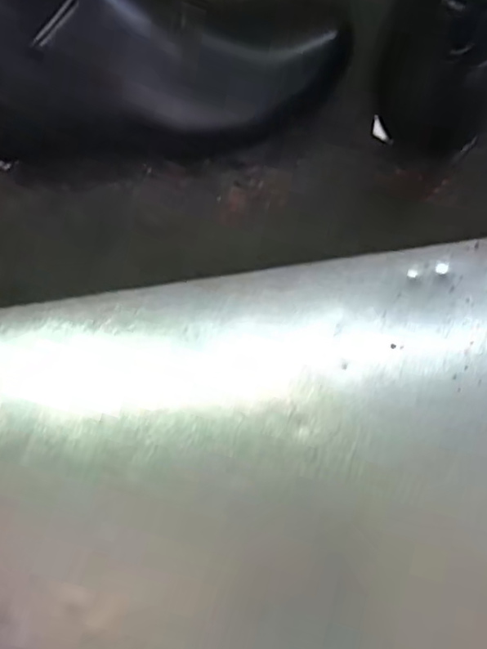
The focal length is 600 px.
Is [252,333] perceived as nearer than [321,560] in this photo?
No

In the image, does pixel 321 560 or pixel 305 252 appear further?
pixel 305 252

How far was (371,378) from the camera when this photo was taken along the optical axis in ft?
0.98

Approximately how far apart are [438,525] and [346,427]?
6.3 cm

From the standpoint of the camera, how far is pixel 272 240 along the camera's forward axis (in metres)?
0.38

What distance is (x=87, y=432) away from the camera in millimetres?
300

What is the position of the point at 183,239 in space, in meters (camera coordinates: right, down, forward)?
(-0.038, -0.052, 0.389)

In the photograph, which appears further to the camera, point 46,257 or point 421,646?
point 46,257

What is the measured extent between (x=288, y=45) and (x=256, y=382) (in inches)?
7.78

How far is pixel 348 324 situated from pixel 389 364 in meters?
0.03

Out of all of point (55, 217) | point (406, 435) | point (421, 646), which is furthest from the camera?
point (55, 217)

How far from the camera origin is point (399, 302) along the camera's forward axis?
0.32 metres

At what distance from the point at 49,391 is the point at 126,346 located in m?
0.05

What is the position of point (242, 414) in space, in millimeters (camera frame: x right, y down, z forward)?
(-1, 46, 300)

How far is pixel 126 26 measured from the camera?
0.34m

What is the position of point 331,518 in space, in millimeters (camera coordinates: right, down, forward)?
(42, 94, 278)

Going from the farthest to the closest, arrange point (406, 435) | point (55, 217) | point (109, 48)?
point (55, 217)
point (109, 48)
point (406, 435)

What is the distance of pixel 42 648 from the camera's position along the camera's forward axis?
26.8 centimetres

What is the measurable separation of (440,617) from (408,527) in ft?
0.14

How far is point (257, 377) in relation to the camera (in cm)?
30.6

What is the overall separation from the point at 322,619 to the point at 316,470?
6.9 cm

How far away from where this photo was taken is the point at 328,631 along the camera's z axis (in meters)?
0.26

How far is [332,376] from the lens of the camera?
30.2cm
